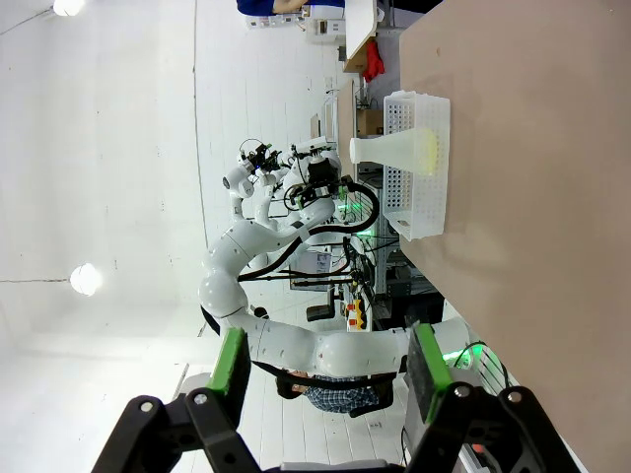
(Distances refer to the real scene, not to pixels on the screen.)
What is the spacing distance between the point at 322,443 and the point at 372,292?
1409 millimetres

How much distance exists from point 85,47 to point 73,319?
11.131 ft

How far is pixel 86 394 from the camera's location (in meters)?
2.776

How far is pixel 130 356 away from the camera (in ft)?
11.083

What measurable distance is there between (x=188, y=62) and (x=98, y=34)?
1243 mm

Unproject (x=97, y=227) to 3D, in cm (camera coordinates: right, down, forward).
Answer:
(-268.1, -20.0, 379.0)

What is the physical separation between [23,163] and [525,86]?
494.0cm

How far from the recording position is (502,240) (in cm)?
47.8

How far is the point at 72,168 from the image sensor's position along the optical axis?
3510 millimetres

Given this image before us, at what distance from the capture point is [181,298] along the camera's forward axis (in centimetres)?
428.0

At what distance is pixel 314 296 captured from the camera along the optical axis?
4.452m

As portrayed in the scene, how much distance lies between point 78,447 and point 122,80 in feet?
12.376

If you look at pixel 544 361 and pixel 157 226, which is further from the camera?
pixel 157 226

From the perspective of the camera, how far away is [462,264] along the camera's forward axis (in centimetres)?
61.2

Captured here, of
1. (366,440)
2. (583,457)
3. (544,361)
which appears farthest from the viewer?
(366,440)

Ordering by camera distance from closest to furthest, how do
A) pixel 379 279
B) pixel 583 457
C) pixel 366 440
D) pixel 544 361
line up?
1. pixel 583 457
2. pixel 544 361
3. pixel 379 279
4. pixel 366 440

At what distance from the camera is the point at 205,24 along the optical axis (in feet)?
10.929

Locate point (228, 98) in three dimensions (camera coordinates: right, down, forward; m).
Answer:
(-0.989, -1.616, 3.669)

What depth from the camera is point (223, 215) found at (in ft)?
13.382

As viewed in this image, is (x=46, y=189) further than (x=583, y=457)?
Yes

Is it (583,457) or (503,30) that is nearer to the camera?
(583,457)

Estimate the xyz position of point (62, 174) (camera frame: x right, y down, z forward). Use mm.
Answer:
(-3075, -829, 3499)

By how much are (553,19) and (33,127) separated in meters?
4.876
